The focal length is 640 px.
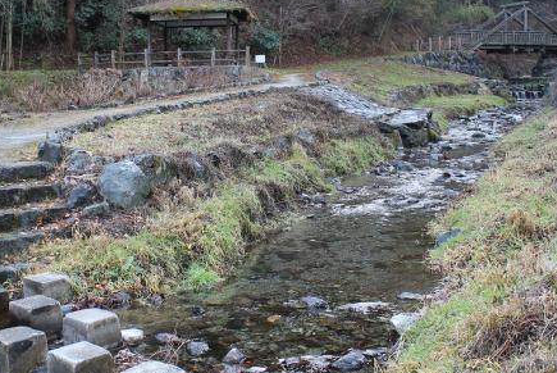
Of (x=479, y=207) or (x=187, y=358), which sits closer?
(x=187, y=358)

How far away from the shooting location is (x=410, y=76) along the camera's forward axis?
91.7 feet

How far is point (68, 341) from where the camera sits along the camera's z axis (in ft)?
14.9

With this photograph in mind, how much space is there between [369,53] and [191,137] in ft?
89.2

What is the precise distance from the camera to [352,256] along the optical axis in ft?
23.4

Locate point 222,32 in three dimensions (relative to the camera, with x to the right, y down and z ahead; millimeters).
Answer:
(-2545, -6929, 28350)

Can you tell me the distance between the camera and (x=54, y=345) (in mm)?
4660

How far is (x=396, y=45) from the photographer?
1508 inches

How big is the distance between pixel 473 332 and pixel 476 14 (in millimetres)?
42157

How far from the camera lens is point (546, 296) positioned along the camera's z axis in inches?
149

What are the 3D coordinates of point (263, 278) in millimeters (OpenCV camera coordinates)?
(-160, 918, 6486)

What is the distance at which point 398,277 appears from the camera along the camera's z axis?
6390 mm

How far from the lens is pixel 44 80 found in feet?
61.6

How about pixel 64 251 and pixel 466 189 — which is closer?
pixel 64 251

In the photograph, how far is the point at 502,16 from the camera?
1657 inches

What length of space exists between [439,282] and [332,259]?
1337 millimetres

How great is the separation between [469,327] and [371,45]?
33731mm

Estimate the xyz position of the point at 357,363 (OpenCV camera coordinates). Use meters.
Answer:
(0.53, 1.19, 4.47)

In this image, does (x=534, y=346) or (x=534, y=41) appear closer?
(x=534, y=346)

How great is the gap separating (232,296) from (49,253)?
70.0 inches

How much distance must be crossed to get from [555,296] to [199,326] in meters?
2.70

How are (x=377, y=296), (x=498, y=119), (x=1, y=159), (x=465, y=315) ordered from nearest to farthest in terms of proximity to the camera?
(x=465, y=315)
(x=377, y=296)
(x=1, y=159)
(x=498, y=119)

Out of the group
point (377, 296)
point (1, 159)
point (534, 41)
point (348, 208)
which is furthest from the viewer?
point (534, 41)
